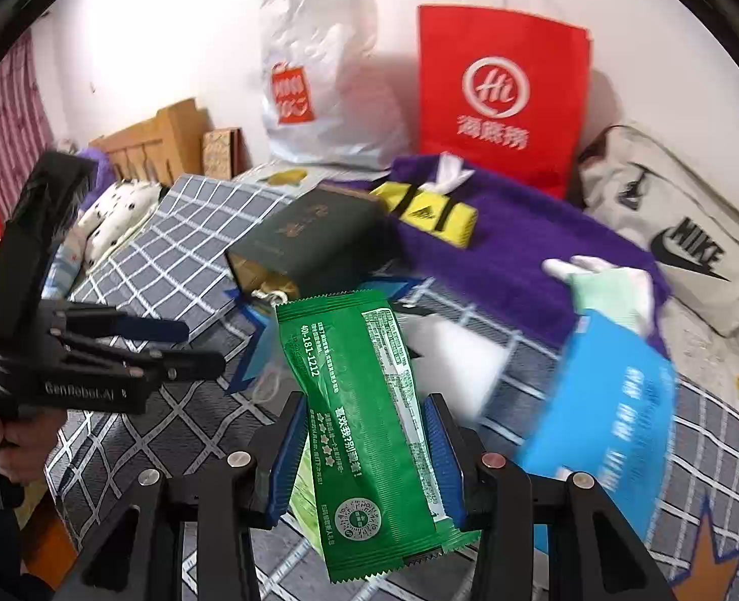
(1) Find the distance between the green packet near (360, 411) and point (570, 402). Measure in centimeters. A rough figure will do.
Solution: They're about 10 cm apart.
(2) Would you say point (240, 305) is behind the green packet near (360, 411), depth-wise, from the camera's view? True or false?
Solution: true
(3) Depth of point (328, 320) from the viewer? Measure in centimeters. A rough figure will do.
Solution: Looks like 14 cm.
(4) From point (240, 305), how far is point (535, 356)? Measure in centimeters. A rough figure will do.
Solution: They're about 24 cm apart.
